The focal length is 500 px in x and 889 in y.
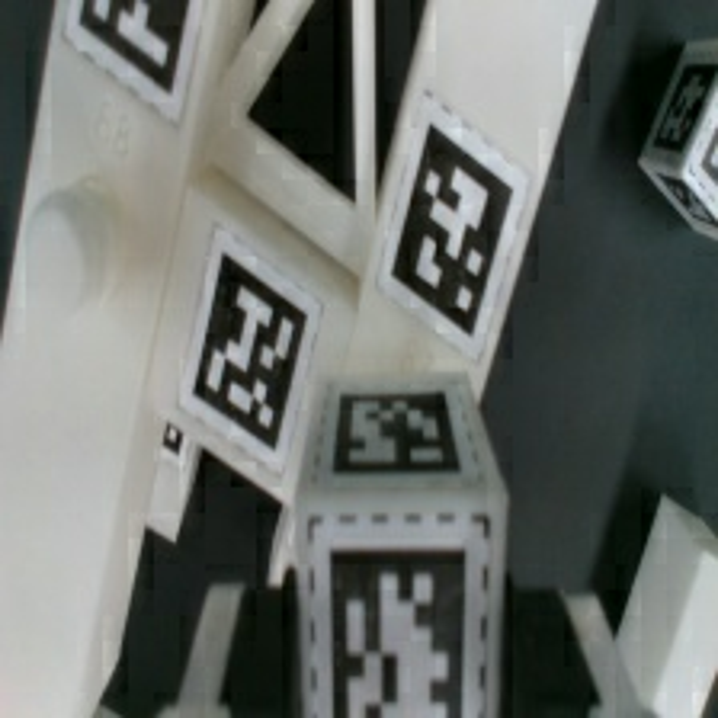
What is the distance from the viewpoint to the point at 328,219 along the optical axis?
11.7cm

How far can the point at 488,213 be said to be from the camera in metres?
0.108

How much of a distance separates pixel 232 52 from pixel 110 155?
0.097 ft

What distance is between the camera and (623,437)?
0.223 m

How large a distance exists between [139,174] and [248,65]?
2.7 centimetres

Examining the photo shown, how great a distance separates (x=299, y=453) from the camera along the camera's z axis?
0.378 ft

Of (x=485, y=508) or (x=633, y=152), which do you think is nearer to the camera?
(x=485, y=508)

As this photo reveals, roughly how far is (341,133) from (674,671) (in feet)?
0.598

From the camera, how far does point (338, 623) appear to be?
0.070 m

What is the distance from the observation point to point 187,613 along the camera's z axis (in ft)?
0.763

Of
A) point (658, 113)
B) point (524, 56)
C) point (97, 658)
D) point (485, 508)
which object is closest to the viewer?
point (485, 508)

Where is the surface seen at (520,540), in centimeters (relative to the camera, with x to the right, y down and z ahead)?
(7.1, 4.8, 23.0)

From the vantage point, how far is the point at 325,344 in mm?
112

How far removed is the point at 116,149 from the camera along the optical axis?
10.7 cm

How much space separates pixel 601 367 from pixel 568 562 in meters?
0.053

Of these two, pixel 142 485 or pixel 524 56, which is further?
pixel 142 485

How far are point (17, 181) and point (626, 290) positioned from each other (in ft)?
0.824

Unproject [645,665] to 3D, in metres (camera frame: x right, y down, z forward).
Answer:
(0.120, 0.075, 0.216)

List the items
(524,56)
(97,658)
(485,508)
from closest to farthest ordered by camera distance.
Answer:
1. (485,508)
2. (524,56)
3. (97,658)

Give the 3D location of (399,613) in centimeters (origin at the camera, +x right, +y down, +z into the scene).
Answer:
(0.5, 2.0, 7.0)

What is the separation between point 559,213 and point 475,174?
0.384 ft

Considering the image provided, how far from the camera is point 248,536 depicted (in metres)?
0.228

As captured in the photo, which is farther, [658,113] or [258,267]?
[658,113]
